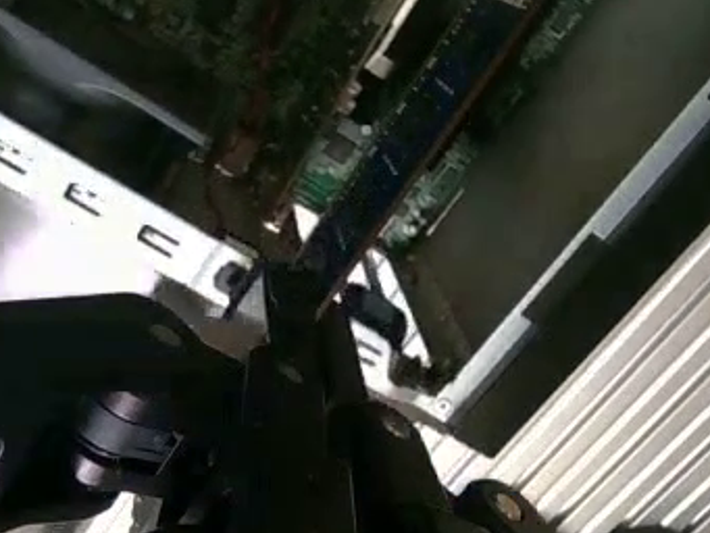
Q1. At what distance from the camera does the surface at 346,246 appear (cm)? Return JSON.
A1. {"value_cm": 15.5}

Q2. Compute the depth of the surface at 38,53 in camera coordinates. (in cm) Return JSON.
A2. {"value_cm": 21.6}

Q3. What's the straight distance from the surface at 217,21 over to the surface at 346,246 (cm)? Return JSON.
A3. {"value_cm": 23.0}

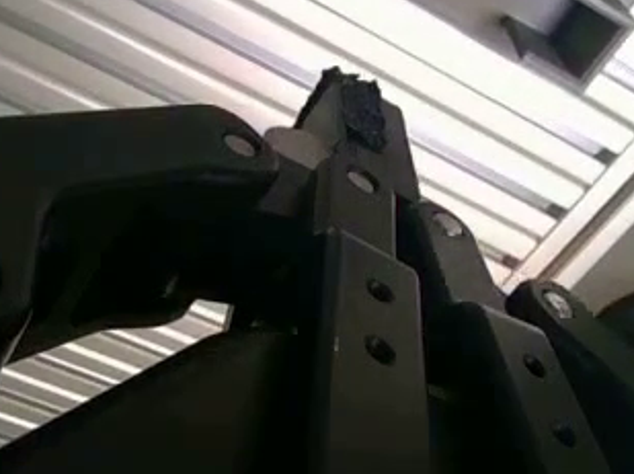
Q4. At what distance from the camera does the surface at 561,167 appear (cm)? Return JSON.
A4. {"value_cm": 41.4}

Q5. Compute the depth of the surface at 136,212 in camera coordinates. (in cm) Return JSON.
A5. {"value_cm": 9.5}

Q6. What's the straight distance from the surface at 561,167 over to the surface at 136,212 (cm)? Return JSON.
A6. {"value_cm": 35.3}

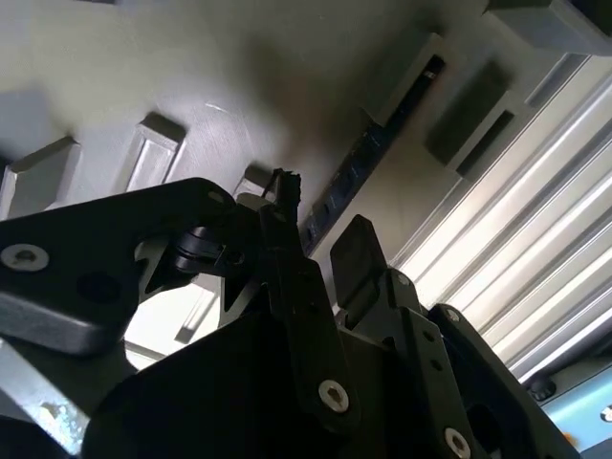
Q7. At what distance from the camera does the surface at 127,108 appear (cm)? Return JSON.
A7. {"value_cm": 15.6}

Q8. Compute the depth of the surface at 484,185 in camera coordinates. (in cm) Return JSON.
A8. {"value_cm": 18.9}

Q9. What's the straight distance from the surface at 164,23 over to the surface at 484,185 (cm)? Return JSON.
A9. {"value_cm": 16.0}

